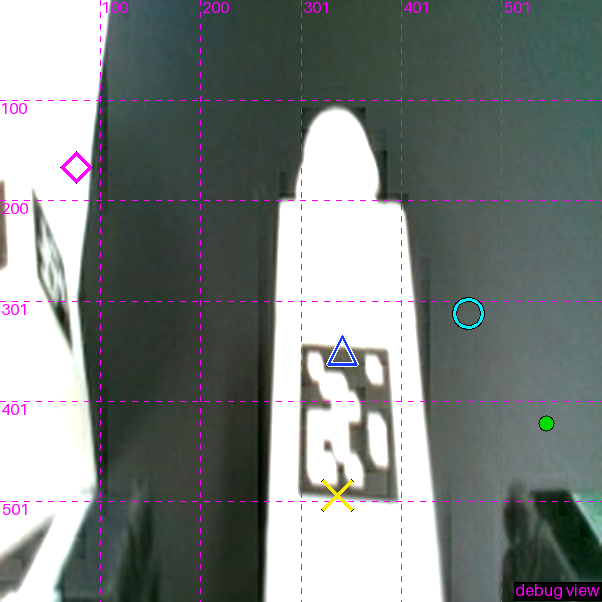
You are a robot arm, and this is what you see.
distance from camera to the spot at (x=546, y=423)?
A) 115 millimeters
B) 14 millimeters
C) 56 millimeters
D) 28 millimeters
A
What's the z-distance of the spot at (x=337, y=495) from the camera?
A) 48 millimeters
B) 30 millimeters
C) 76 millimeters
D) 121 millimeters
C
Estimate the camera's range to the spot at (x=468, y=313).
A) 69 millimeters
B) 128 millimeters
B
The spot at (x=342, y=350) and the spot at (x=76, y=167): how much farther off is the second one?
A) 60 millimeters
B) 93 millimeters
A
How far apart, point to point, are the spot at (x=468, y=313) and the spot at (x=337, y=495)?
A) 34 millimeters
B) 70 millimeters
B
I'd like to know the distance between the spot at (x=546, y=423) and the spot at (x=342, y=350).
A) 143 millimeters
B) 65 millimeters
B
